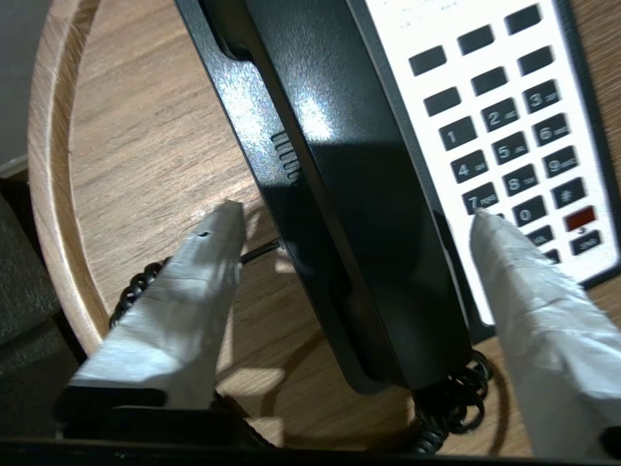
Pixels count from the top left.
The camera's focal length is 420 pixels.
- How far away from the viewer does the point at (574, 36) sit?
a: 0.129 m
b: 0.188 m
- b
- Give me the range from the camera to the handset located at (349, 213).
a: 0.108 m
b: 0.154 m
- b
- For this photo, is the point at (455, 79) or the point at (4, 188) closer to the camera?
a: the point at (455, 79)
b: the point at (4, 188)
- a
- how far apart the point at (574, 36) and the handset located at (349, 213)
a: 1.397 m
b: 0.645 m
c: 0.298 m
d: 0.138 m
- d
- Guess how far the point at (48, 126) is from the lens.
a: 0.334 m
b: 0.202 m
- b
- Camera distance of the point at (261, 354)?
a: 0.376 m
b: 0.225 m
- b
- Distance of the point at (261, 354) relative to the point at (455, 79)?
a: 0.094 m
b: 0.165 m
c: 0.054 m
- b
